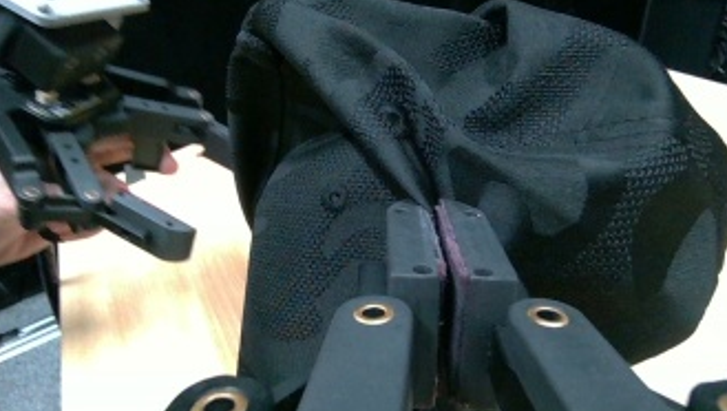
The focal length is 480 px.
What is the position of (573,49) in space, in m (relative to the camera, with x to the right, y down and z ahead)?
(0.054, -0.040, 0.122)

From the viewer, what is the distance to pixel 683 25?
4.390 feet

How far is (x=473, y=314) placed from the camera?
0.256ft

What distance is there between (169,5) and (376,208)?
899mm

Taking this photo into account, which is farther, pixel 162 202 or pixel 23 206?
pixel 162 202

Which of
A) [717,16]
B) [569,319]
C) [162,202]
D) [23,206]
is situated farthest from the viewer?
[717,16]

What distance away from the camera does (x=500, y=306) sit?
77mm

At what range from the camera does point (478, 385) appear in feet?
0.267

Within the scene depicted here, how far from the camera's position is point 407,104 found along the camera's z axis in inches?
4.67

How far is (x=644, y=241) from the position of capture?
102mm

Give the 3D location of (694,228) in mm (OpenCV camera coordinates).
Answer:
(77, 5, 106)

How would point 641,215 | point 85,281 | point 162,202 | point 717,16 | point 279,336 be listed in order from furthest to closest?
point 717,16, point 162,202, point 85,281, point 279,336, point 641,215

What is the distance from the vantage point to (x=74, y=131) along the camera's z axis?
0.817ft

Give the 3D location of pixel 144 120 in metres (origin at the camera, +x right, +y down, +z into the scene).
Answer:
(-0.122, -0.047, 0.278)

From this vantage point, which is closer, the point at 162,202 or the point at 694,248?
the point at 694,248

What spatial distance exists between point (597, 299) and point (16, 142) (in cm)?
24.8

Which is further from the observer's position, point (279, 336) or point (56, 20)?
point (56, 20)

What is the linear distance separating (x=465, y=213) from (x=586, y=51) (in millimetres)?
59

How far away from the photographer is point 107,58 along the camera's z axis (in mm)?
257

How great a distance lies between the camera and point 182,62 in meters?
0.928

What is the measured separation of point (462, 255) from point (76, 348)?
34.2cm

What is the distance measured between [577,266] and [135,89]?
0.266 metres

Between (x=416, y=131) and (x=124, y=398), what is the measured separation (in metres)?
0.272
